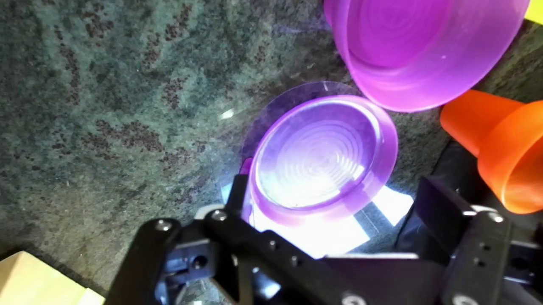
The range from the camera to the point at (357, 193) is 0.42 m.
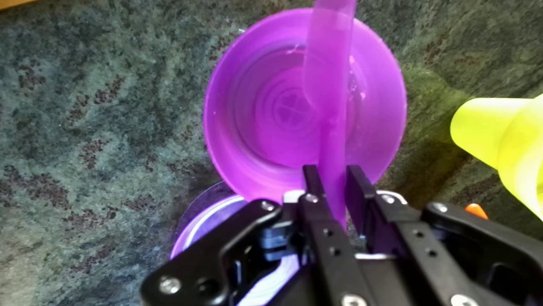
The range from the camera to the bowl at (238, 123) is 0.21 m.
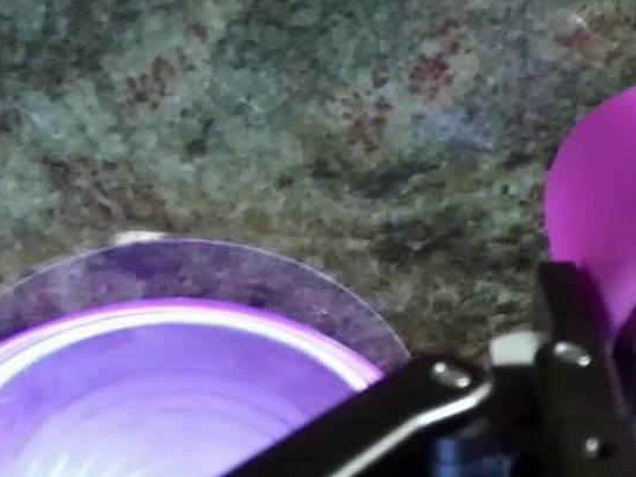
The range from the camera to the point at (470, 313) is 0.28 m.
